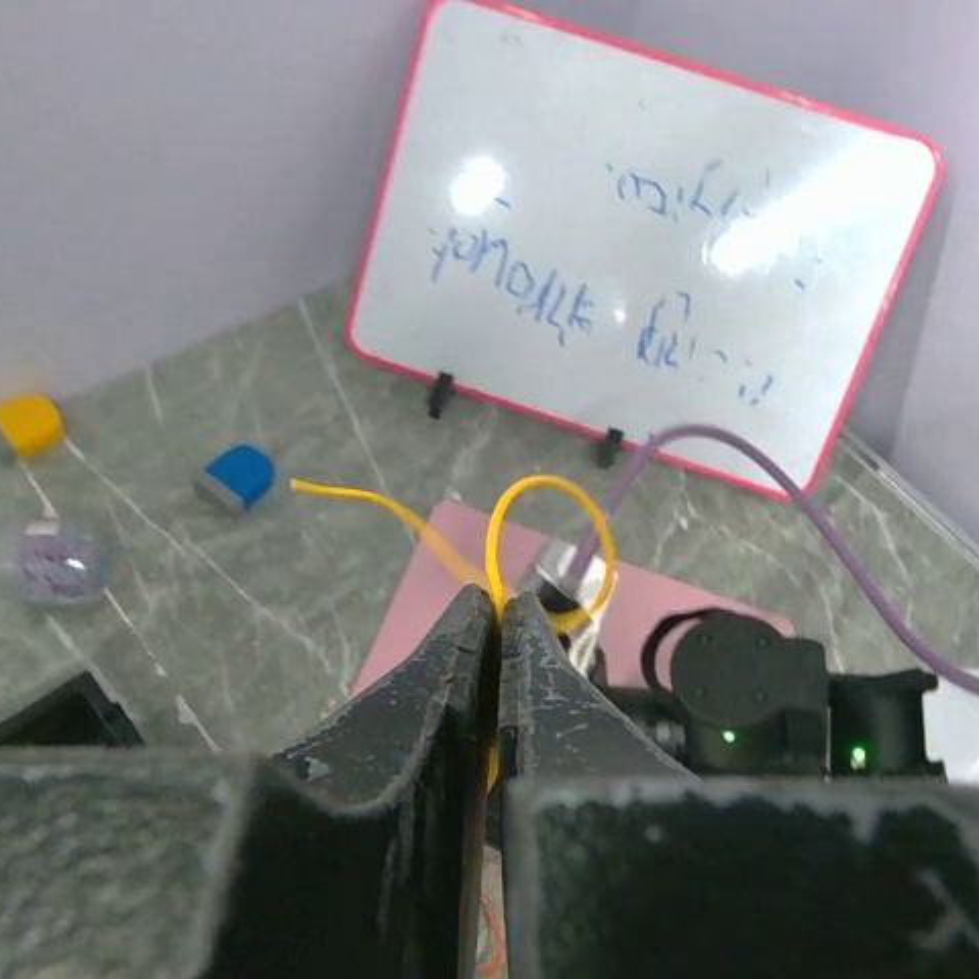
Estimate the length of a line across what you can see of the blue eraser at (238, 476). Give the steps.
Real size ≈ 5.1 cm
Opposite edges: (215, 500), (262, 453)
Apparent size = √((262 - 215)² + (500 - 453)²) = 66 px
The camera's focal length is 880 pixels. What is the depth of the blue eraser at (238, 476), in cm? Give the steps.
Distance from the camera = focal length × real size / apparent size = 880 × 5.1 / 66 = 68.0 cm
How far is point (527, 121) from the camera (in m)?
0.694
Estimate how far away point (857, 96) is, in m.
0.725
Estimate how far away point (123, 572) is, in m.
0.641
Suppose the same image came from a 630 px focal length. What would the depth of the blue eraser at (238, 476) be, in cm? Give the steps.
Distance from the camera = focal length × real size / apparent size = 630 × 5.1 / 66 = 48.7 cm
